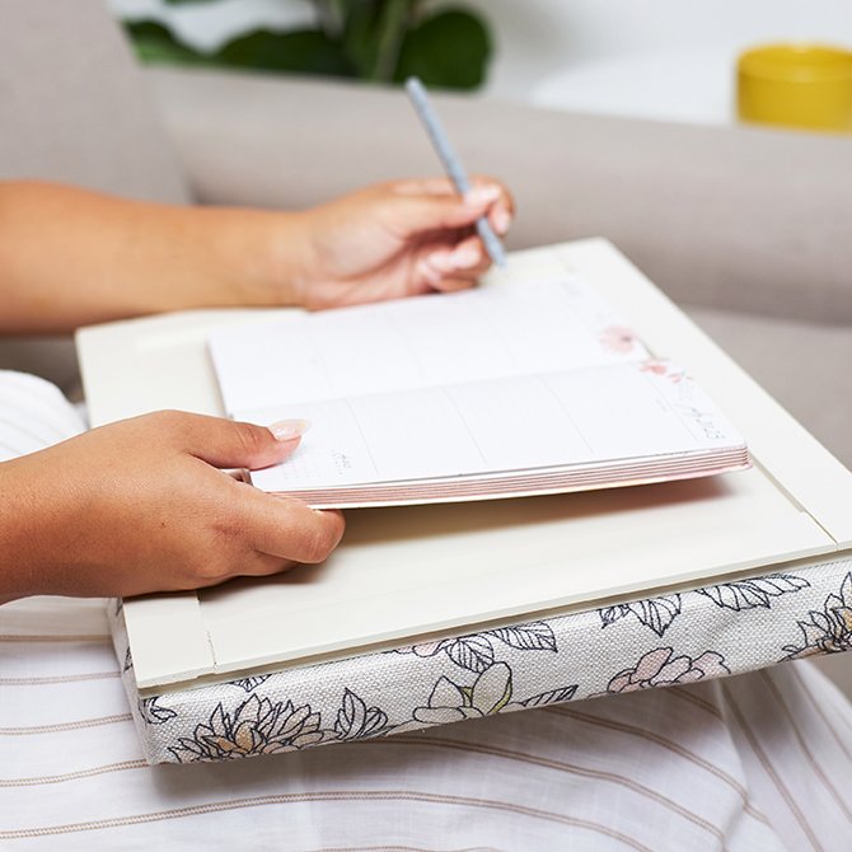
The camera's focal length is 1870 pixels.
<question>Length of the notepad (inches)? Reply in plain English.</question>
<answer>Tip to tip, the notepad measures about 7.6 in.</answer>
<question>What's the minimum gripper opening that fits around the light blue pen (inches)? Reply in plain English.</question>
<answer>The width of the light blue pen is 0.3 in.</answer>
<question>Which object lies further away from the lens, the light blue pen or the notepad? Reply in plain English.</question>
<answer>From the camera's viewpoint, the farther of the light blue pen and the notepad is the light blue pen.</answer>
